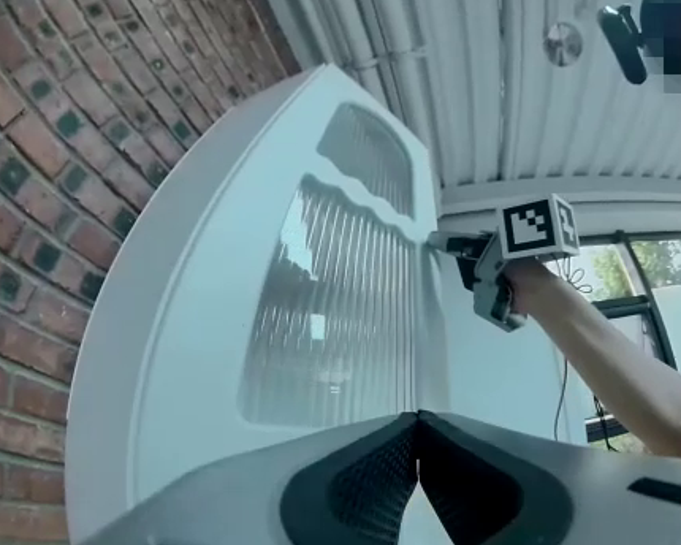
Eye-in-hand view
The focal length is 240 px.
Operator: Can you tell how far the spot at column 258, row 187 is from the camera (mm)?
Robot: Roughly 236 mm.
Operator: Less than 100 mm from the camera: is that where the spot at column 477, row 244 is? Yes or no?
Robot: no
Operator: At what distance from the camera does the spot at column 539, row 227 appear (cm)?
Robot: I'd estimate 19.0 cm.
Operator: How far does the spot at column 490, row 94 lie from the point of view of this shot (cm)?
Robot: That's 106.9 cm.
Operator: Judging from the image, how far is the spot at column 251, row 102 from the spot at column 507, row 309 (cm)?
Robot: Estimated: 59.5 cm.
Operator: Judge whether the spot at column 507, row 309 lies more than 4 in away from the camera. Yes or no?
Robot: yes
